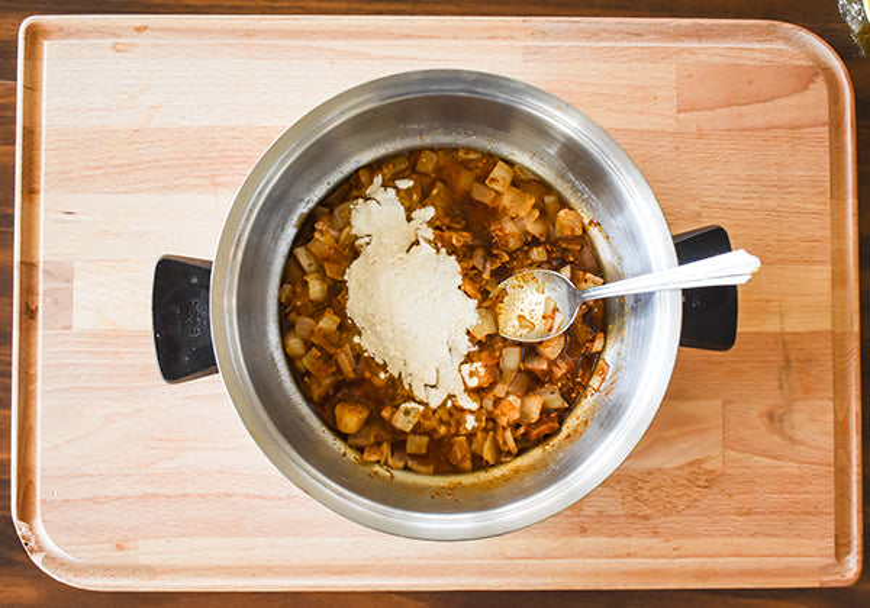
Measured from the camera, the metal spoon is 537 millimeters away.
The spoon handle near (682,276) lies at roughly 471 millimeters from the camera.
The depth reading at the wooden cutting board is 556 millimeters.
